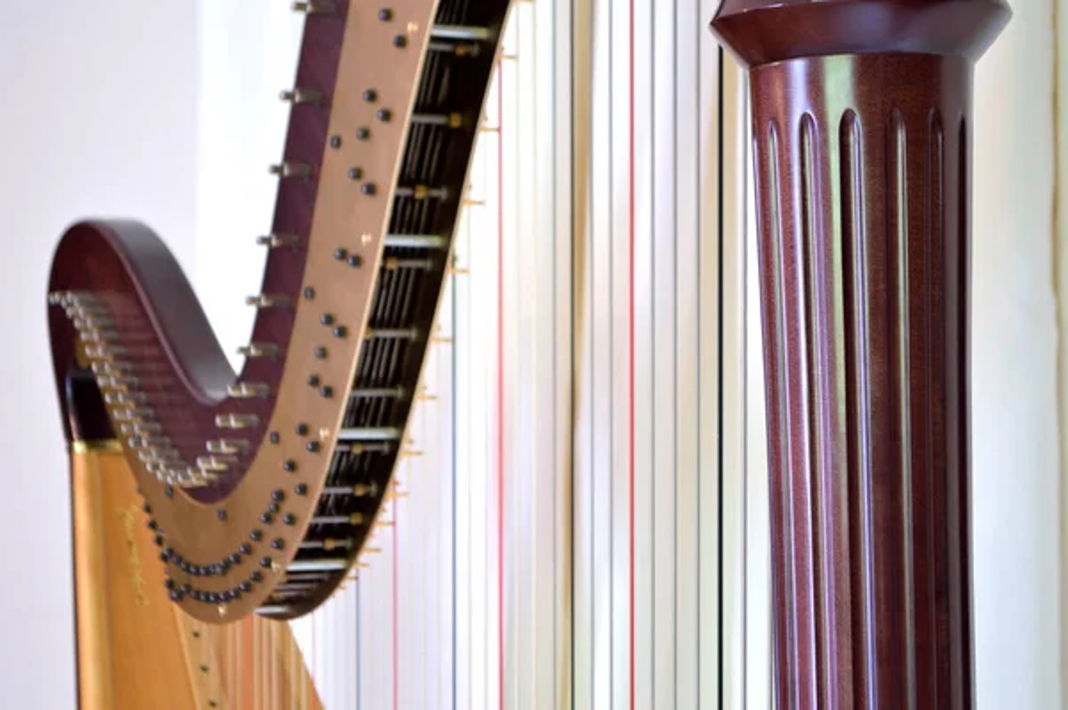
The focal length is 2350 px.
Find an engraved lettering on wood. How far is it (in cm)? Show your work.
Location: (132, 552)
Endpoints: (127, 508), (141, 605)
Span in the image = √((141 - 127)² + (605 - 508)²) = 98 px
True span ≈ 9.0 cm
Distance from the camera = focal length × true span / span in the image = 2350 × 9.0 / 98 = 215.8 cm
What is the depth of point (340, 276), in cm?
147.0
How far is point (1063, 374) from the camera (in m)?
1.325
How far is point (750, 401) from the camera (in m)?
1.541
